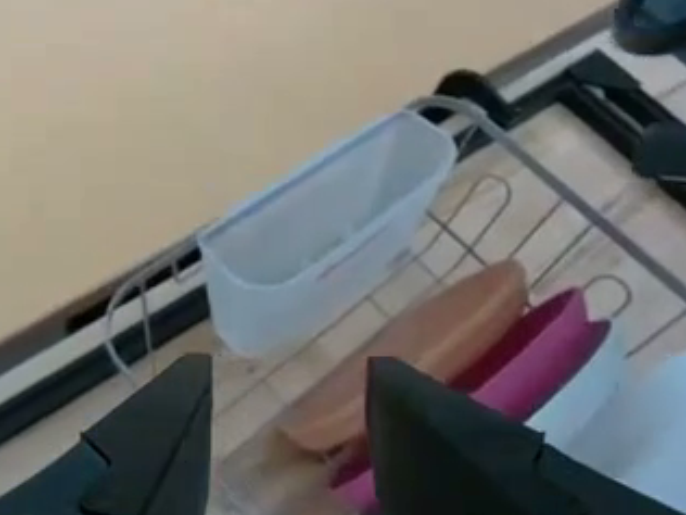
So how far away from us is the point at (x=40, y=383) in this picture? 47.0cm.
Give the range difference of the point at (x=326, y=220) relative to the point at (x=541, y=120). -26.0cm.
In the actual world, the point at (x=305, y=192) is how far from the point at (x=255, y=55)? 31.3cm.
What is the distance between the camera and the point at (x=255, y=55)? 72.8cm.
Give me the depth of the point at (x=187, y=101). 67.0cm.
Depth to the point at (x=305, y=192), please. 47.2cm.
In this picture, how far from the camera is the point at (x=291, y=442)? 50.7cm.
